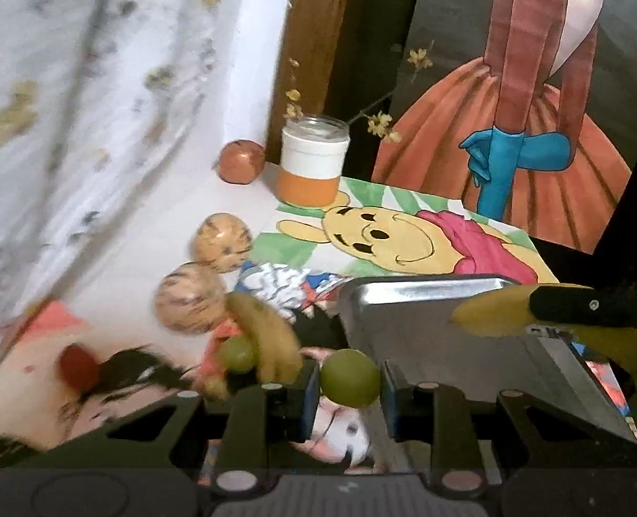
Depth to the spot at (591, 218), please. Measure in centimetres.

about 74.6 centimetres

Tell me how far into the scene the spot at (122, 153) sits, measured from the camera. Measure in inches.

about 10.8 inches

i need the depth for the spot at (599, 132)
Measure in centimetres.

about 64.1 centimetres

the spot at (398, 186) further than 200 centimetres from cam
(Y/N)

N

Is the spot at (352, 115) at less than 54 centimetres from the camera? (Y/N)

N

